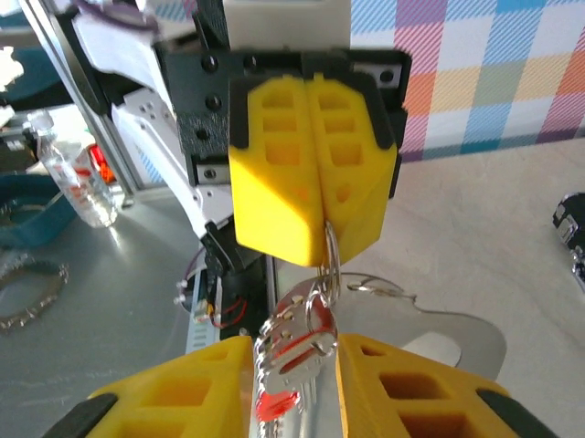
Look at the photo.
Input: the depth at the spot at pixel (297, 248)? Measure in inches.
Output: 3.8in
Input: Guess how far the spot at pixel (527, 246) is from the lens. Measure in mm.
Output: 558mm
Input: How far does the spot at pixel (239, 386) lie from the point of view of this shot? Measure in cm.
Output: 7.5cm
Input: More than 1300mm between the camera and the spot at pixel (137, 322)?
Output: no
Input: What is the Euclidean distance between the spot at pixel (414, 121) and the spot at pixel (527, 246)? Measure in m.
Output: 0.334m
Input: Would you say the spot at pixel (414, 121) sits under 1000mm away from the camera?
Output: yes
